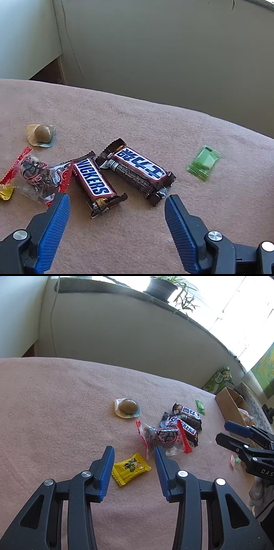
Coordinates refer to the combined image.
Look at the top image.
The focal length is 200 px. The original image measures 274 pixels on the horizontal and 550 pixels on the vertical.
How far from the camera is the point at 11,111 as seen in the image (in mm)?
273

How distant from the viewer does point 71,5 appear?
0.55 meters

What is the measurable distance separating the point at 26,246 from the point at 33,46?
0.70 meters

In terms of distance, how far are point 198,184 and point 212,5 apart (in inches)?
20.07

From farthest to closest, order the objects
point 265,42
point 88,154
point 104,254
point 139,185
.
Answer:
point 265,42 > point 88,154 > point 139,185 > point 104,254

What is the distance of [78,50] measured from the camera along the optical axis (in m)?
0.68

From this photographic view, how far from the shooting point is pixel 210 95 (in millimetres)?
642

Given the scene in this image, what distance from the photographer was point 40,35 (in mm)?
575

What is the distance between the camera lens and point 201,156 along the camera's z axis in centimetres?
21.6

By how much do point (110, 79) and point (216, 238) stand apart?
2.380 ft

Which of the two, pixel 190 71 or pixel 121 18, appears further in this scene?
pixel 190 71

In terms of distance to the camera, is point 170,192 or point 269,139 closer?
point 170,192

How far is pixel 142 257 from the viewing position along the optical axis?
0.15 meters

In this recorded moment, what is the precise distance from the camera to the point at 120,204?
0.18 m

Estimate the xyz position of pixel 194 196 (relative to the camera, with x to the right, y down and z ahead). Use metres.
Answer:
(0.059, 0.060, 0.188)

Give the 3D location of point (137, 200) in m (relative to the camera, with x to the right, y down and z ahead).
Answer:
(0.001, 0.062, 0.185)

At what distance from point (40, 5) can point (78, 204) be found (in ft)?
2.26
